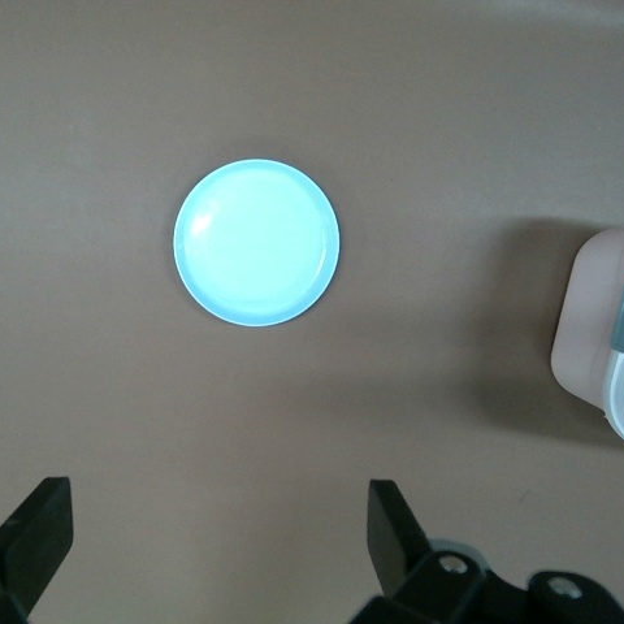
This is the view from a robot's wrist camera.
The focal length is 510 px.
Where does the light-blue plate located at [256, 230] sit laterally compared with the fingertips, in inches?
0.6 right
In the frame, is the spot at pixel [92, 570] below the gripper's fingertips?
yes
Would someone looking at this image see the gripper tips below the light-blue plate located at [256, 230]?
yes
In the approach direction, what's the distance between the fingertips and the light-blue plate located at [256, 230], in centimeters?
42.4
